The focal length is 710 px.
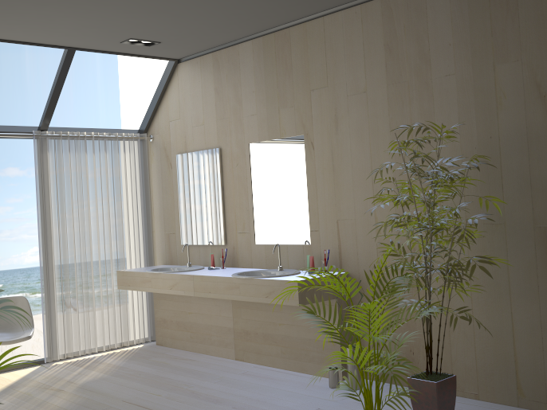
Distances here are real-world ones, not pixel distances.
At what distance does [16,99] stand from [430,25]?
13.4 meters

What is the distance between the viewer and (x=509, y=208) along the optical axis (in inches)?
171

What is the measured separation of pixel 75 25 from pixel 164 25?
68 cm

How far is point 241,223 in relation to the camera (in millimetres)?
6143

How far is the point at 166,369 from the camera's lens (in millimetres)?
5856

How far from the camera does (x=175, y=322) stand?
669 centimetres

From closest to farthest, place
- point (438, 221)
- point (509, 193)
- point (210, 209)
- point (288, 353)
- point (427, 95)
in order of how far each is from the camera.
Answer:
point (438, 221) < point (509, 193) < point (427, 95) < point (288, 353) < point (210, 209)

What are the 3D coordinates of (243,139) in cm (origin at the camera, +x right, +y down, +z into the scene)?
(-26, -57, 607)

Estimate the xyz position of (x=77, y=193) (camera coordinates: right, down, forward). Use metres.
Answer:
(-1.82, -0.11, 6.49)

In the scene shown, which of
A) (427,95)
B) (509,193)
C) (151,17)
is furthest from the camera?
(151,17)

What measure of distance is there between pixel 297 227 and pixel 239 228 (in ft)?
2.29

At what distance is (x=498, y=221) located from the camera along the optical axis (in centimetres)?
439

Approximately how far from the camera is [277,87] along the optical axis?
5.74 m

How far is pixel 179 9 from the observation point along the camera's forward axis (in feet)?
16.5

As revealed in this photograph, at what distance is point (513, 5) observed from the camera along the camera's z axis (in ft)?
13.9

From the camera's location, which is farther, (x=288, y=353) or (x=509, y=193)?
(x=288, y=353)

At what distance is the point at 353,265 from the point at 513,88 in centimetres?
172

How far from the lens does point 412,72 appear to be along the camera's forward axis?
479cm

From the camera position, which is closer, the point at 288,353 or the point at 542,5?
the point at 542,5

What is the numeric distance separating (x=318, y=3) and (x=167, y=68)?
2137mm

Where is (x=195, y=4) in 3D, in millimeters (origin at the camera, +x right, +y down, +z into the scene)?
(-547, -1415, 4912)

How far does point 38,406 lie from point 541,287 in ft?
11.2

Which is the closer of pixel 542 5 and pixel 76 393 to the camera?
pixel 542 5
